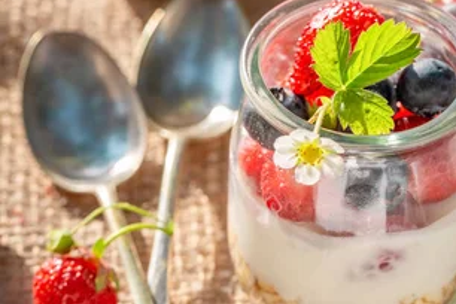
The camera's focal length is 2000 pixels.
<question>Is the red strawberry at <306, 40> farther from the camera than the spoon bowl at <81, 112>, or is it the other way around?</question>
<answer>spoon bowl</answer>
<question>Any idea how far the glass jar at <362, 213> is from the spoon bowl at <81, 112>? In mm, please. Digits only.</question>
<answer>126</answer>
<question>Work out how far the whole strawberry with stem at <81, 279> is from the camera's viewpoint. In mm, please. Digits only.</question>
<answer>527</answer>
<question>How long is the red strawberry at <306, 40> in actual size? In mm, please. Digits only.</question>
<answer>28</answer>
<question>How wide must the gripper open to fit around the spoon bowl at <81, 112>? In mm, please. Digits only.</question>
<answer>34</answer>
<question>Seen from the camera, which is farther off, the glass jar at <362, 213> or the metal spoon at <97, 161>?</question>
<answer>metal spoon</answer>
